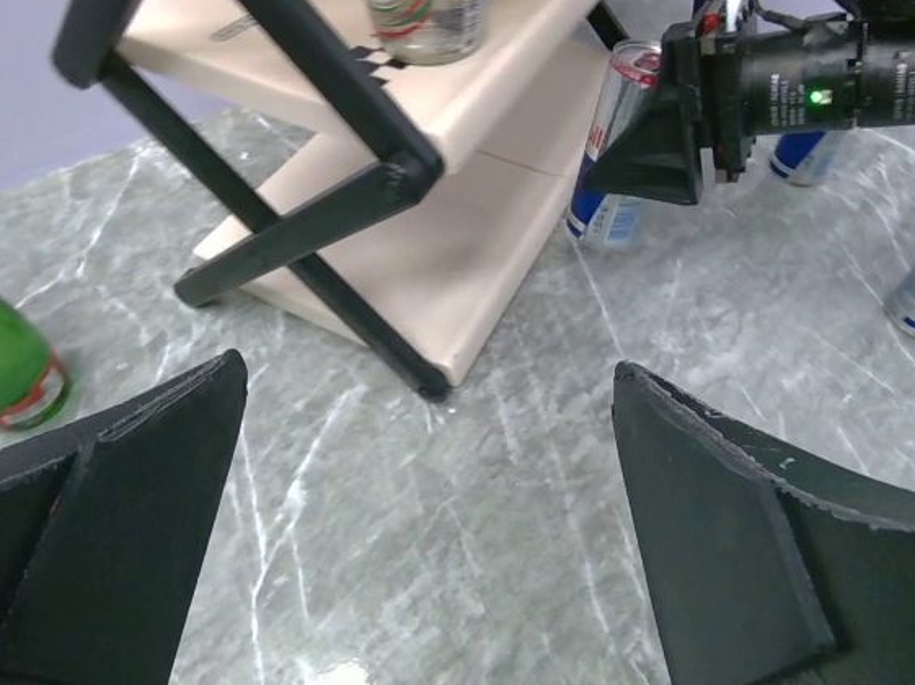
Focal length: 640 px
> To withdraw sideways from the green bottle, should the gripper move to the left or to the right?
Right
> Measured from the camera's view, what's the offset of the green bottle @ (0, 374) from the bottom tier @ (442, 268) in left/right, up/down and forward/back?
Left by 11.2 inches, down by 2.9 inches and back by 4.3 inches
